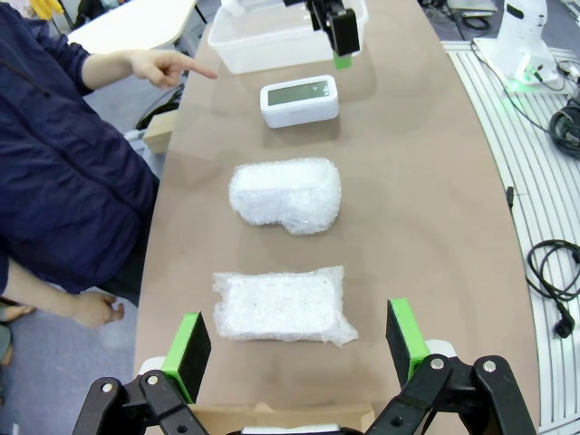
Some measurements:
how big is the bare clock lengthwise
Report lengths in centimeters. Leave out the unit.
13.6
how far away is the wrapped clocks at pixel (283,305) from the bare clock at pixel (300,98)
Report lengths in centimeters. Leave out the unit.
35.3
